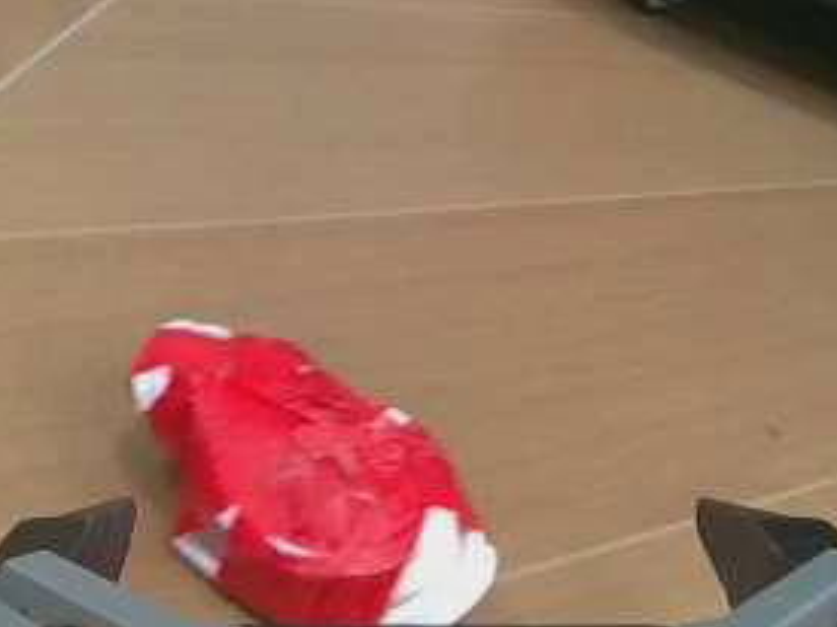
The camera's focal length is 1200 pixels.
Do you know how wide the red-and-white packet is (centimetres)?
5.4

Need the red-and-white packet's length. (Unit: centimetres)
8.9

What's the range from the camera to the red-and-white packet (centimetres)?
25.2

